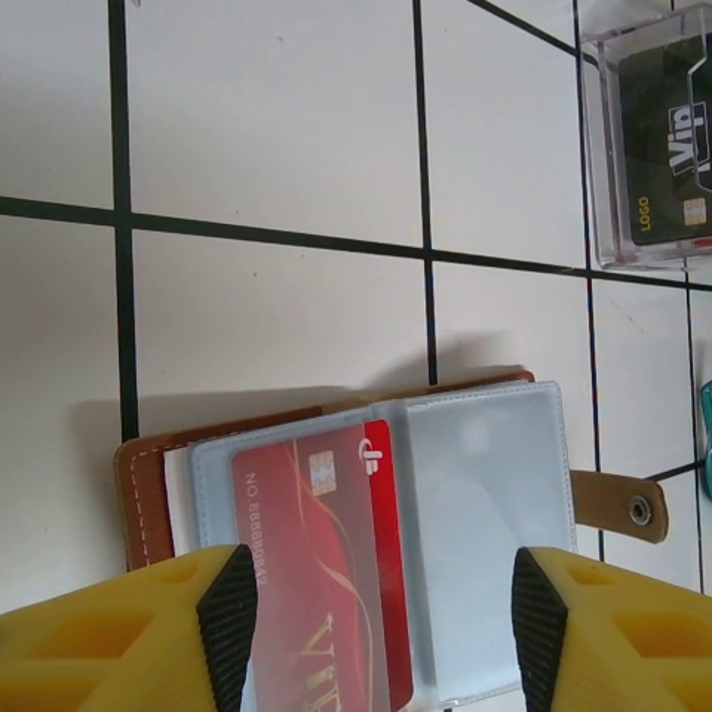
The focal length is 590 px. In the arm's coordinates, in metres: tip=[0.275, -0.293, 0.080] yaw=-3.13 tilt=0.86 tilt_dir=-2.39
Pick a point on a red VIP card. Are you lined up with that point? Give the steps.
Red VIP card: at (313, 497)
Spot straight below the gripper: (226, 519)
Offset right in the image ≈ 0.024 m
Offset up in the image ≈ 0.003 m
Image right, in the arm's axes = (cos(yaw), sin(yaw)) = (cos(-3.13), sin(-3.13)) = (-1.000, -0.012)
Image up, in the arm's axes = (-sin(yaw), cos(yaw)) = (0.012, -1.000)
Move = offset right × image right + offset up × image up = 0.024 × (-1.000, -0.012) + 0.003 × (0.012, -1.000) = (-0.024, -0.003) m
Goal = tip + move = (0.275, -0.293) + (-0.024, -0.003) = (0.251, -0.296) m
Distance to move = √((-0.024)² + (-0.003)²) = 0.024 m
Lined up (within 0.02 m)? 0.024 ≥ 0.02, so no
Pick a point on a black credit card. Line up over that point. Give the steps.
Black credit card: at (696, 147)
Spot straight below the gripper: (226, 519)
Offset right in the image ≈ 0.190 m
Offset up in the image ≈ 0.133 m
Image right, in the arm's axes = (cos(yaw), sin(yaw)) = (cos(-3.13), sin(-3.13)) = (-1.000, -0.012)
Image up, in the arm's axes = (-sin(yaw), cos(yaw)) = (0.012, -1.000)
Move = offset right × image right + offset up × image up = 0.190 × (-1.000, -0.012) + 0.133 × (0.012, -1.000) = (-0.188, -0.135) m
Goal = tip + move = (0.275, -0.293) + (-0.188, -0.135) = (0.087, -0.428) m
Distance to move = √((-0.188)² + (-0.135)²) = 0.231 m
Already lined up (within 0.02 m)? 0.231 ≥ 0.02, so no
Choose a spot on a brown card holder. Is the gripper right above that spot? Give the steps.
Brown card holder: at (604, 497)
Spot straight below the gripper: (226, 519)
Offset right in the image ≈ 0.142 m
Offset up in the image ≈ -0.008 m, ignoring height (the point only appears above the landing spot because of the viewpoint)
Image right, in the arm's axes = (cos(yaw), sin(yaw)) = (cos(-3.13), sin(-3.13)) = (-1.000, -0.012)
Image up, in the arm's axes = (-sin(yaw), cos(yaw)) = (0.012, -1.000)
Move = offset right × image right + offset up × image up = 0.142 × (-1.000, -0.012) + (-0.008) × (0.012, -1.000) = (-0.142, 0.006) m
Goal = tip + move = (0.275, -0.293) + (-0.142, 0.006) = (0.133, -0.287) m
Distance to move = √((-0.142)² + 0.006²) = 0.142 m
Lined up (within 0.02 m)? 0.142 ≥ 0.02, so no
